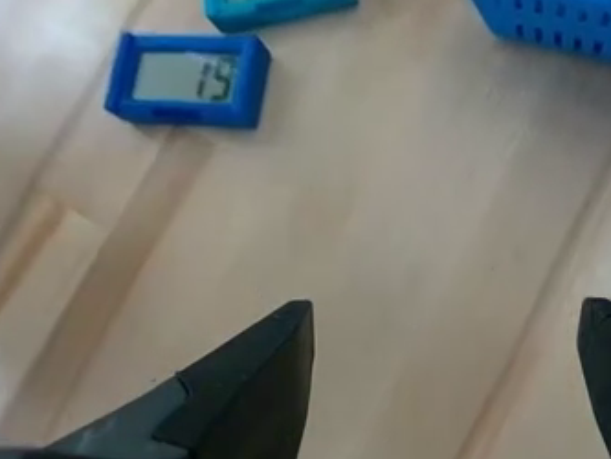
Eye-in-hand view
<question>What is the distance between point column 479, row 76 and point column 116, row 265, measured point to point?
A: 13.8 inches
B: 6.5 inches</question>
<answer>B: 6.5 inches</answer>
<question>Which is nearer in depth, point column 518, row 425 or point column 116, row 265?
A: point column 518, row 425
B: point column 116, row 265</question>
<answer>A: point column 518, row 425</answer>
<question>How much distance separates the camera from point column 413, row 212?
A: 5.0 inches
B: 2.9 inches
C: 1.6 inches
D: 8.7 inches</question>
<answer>D: 8.7 inches</answer>
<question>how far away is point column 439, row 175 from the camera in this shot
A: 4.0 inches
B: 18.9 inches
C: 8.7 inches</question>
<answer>C: 8.7 inches</answer>
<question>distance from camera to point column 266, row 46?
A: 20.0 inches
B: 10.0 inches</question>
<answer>B: 10.0 inches</answer>
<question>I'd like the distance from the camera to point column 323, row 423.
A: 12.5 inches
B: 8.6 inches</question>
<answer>B: 8.6 inches</answer>
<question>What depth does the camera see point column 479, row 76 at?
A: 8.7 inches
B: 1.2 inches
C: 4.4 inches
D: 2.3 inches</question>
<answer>A: 8.7 inches</answer>
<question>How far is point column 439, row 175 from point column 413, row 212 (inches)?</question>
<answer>0.7 inches</answer>
